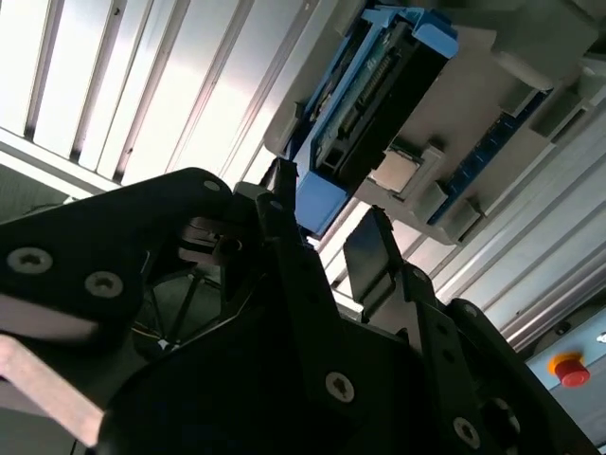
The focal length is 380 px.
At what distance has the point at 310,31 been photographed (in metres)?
0.279

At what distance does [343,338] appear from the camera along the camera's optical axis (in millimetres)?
74

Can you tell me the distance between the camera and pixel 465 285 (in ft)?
1.319

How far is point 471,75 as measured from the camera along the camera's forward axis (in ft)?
0.934

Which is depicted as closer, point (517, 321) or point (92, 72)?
point (92, 72)

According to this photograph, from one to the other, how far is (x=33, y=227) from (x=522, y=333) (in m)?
0.496

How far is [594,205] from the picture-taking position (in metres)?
0.347

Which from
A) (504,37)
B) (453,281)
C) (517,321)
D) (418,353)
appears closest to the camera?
(418,353)

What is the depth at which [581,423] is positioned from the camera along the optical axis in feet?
1.535

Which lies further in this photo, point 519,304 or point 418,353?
point 519,304

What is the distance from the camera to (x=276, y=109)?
0.310 meters

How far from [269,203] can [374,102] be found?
0.238ft

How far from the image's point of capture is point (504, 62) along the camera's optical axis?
157 mm

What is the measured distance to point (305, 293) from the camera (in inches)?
3.17

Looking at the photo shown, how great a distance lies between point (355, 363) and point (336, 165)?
11.1 centimetres

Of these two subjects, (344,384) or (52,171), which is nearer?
(344,384)

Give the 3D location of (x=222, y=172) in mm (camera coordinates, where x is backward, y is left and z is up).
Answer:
(-342, 71, 48)

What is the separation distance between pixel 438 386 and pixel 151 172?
32.6 cm

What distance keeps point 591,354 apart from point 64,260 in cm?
49.3

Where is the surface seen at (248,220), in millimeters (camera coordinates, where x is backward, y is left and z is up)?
(-109, 15, 2)

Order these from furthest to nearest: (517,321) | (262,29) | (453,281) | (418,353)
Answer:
(517,321) > (453,281) > (262,29) > (418,353)

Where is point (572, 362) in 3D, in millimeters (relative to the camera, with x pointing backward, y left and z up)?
(-388, -284, -143)

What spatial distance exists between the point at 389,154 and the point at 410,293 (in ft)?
0.710
